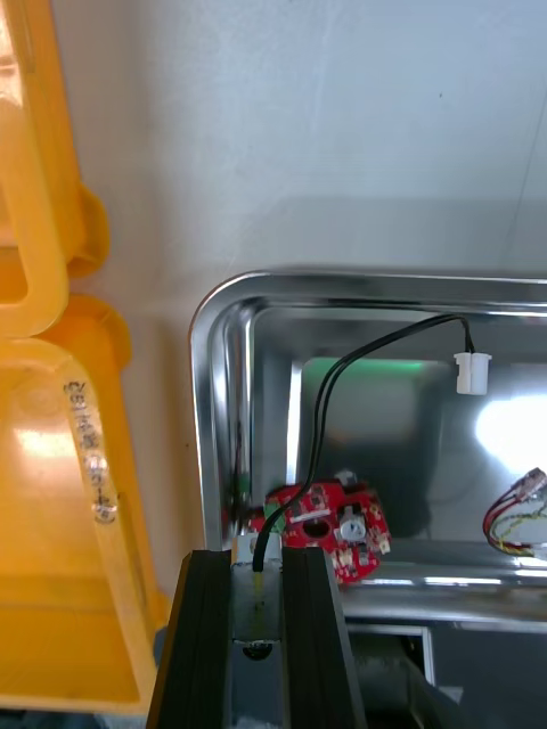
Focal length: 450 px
Question: what depth is the spot at (503, 613) at
Measure in mm. Number only.
Answer: 317

Question: which one is more distant the spot at (180, 73) or the white plug at (470, 371)
Answer: white plug at (470, 371)

Question: Estimate the distance from the camera to the spot at (212, 239). Measure in mm. Number only.
Answer: 226

Question: Which has the larger distance to the camera, the spot at (340, 655) or the spot at (389, 542)?
Answer: spot at (389, 542)

Question: Depth-wise, which is further back, the spot at (238, 458) or the spot at (521, 136)?
Answer: spot at (238, 458)

